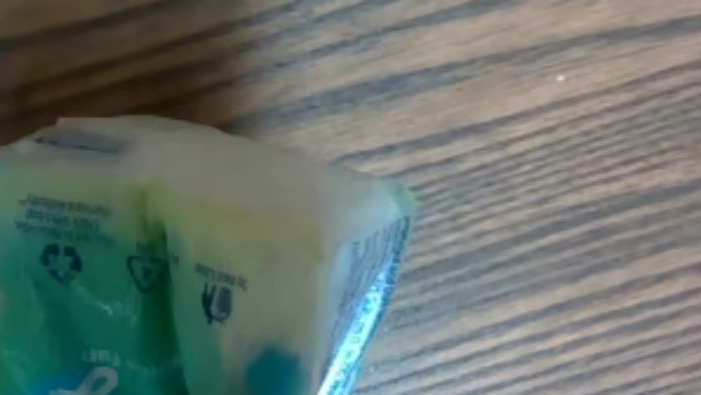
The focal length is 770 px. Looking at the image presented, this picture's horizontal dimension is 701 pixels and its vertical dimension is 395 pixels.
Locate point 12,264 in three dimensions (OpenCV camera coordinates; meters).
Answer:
(-0.041, 0.008, 0.088)

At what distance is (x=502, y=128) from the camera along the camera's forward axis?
0.436ft

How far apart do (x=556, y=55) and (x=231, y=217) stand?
74 millimetres

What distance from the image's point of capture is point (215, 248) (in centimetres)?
7.8

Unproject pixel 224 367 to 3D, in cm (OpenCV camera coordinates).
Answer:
(-1.3, 1.8, 7.9)

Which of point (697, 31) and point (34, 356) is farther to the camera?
point (697, 31)

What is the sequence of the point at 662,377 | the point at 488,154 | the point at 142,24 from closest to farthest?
the point at 142,24 → the point at 488,154 → the point at 662,377

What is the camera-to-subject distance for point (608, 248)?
14.5 cm

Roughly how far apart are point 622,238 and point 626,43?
35mm

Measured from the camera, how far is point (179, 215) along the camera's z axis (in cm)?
8.1

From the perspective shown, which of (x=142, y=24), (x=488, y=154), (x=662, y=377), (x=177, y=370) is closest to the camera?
(x=177, y=370)

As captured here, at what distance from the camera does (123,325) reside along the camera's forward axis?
0.289 feet

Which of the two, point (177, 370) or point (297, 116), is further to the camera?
point (297, 116)

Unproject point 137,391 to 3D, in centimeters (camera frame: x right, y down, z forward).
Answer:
(-2.6, 2.4, 9.0)

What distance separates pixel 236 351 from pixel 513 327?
0.259 ft

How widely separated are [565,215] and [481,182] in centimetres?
1.8

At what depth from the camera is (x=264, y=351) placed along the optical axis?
79 mm

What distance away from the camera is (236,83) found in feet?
0.390

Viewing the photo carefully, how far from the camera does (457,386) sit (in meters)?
0.146

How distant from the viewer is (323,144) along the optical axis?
0.125m

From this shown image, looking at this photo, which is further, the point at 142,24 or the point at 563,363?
the point at 563,363
